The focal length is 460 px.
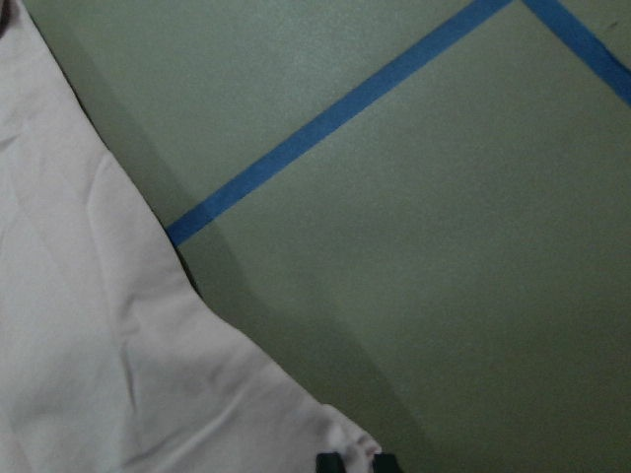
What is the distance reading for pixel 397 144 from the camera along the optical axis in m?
0.179

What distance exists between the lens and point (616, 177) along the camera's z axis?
6.22 inches

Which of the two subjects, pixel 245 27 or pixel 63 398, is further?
pixel 245 27

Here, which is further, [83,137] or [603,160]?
[83,137]

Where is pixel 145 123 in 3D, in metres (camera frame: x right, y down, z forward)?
(-0.079, -0.051, 0.209)

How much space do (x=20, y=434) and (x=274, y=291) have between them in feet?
0.402

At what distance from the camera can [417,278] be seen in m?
0.167

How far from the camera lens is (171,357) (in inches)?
6.95

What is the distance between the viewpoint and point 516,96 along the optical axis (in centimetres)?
17.2

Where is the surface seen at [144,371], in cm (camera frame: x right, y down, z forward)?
(-6.7, 5.3, 17.8)

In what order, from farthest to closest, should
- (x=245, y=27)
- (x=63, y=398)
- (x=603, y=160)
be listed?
(x=245, y=27), (x=63, y=398), (x=603, y=160)

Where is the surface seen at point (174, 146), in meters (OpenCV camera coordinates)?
(-0.064, -0.040, 0.203)

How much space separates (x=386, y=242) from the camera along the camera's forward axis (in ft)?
0.564

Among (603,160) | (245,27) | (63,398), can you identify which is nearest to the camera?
(603,160)

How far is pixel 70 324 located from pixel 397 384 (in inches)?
5.32

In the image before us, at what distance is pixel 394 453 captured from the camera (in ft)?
0.513

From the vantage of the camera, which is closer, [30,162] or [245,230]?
[245,230]

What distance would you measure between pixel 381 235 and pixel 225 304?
67 millimetres

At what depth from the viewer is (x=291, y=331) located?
173 mm

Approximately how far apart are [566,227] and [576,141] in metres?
0.032

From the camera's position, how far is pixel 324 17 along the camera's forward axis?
0.199m

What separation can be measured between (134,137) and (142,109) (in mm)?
14

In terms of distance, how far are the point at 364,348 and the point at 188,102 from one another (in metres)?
0.132
